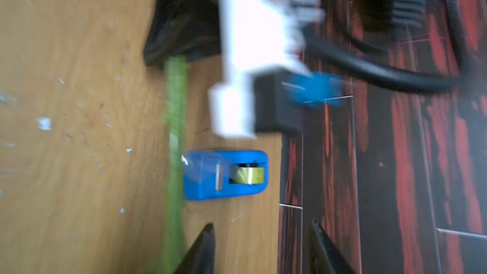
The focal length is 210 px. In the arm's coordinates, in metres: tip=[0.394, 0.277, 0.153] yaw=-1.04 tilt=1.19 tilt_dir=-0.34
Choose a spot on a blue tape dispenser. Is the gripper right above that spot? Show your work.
Blue tape dispenser: at (221, 174)
Spot straight below the gripper: (96, 199)
Gap right in the image ≈ 0.107 m
Gap up in the image ≈ 0.013 m
Image right, in the arm's axes = (cos(yaw), sin(yaw)) = (cos(-1.04), sin(-1.04)) = (0.506, -0.862)
Image up, in the arm's axes = (-sin(yaw), cos(yaw)) = (0.862, 0.506)
Move = gap right × image right + gap up × image up = 0.107 × (0.506, -0.862) + 0.013 × (0.862, 0.506) = (0.065, -0.086) m
Target = tip + move = (0.394, 0.277) + (0.065, -0.086) = (0.459, 0.191) m
Length of the move = √(0.065² + (-0.086)²) = 0.108 m
Lined up (within 0.02 m)? 0.108 ≥ 0.02, so no
